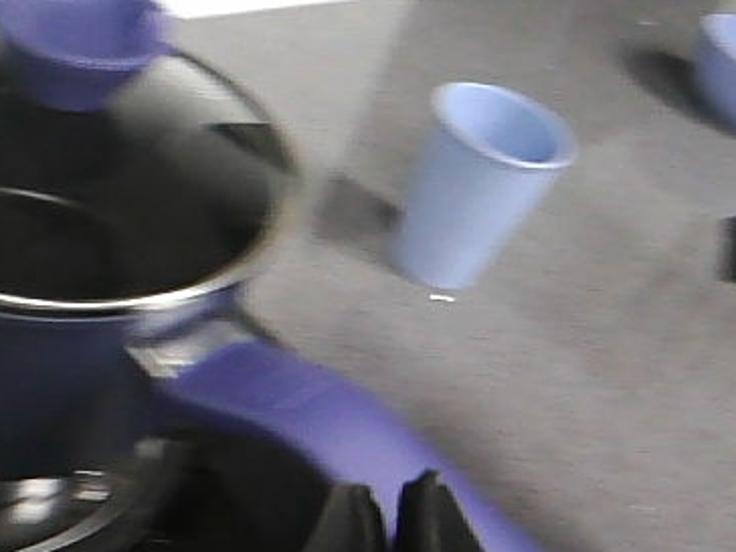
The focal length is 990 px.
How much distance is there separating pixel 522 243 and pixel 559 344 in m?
0.098

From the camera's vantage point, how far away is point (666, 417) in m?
0.595

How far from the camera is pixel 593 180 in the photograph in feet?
2.586

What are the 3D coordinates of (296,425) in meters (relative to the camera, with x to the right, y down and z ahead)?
(-0.019, 0.039, 0.262)

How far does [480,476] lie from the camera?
50.4 centimetres

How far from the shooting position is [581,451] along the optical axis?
0.545 meters

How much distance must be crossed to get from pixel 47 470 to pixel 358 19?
607 mm

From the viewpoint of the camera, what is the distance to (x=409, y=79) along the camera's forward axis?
2.635 ft

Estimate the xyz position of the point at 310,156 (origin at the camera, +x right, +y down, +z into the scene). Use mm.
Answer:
(-39, -80, 669)

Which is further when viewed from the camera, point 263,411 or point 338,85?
point 338,85

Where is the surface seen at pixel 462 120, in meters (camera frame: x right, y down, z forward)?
(0.056, -0.092, 0.589)

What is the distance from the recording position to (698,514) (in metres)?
0.541

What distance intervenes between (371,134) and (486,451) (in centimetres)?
28.4

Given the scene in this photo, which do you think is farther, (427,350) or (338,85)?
(338,85)

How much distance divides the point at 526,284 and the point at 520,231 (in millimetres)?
58

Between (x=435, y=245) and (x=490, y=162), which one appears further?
(x=435, y=245)

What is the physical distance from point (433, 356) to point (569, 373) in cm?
9.0

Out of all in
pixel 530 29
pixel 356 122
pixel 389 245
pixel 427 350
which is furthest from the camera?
pixel 530 29

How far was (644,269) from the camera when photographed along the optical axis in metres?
0.714

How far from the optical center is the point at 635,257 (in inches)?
28.39

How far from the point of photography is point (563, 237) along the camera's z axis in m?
0.707

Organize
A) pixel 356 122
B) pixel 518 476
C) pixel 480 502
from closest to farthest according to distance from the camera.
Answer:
1. pixel 480 502
2. pixel 518 476
3. pixel 356 122

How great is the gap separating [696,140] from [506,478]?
0.521 metres
